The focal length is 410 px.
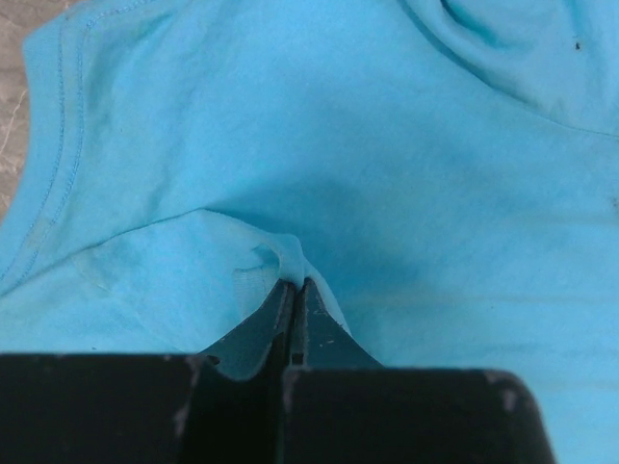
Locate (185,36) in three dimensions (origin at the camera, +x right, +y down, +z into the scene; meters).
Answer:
(-0.050, -0.078, 0.164)

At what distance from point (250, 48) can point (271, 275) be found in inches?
3.84

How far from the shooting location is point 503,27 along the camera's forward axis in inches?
6.83

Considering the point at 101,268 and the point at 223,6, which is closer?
the point at 223,6

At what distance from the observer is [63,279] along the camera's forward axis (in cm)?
19.0

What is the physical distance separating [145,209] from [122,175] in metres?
0.018

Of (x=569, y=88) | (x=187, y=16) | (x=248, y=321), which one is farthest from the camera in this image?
(x=569, y=88)

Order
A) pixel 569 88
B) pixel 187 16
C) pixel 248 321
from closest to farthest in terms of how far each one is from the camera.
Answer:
pixel 248 321, pixel 187 16, pixel 569 88

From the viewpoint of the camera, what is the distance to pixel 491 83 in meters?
0.186

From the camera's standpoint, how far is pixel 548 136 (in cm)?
19.7

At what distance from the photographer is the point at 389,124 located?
0.190 metres

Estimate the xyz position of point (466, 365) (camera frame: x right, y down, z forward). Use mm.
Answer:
(93, 80, 238)

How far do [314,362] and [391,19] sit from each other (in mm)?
157

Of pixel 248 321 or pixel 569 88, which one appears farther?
pixel 569 88

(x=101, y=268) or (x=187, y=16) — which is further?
(x=101, y=268)

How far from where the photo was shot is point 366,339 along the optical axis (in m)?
0.226

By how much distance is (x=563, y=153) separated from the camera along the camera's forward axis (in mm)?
200

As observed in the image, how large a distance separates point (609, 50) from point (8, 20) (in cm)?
26.1

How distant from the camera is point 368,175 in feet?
0.647

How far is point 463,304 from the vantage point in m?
0.225

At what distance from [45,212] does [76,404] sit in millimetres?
181

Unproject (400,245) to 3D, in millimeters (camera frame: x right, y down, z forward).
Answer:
(47, 7, 210)

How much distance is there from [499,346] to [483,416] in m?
0.235
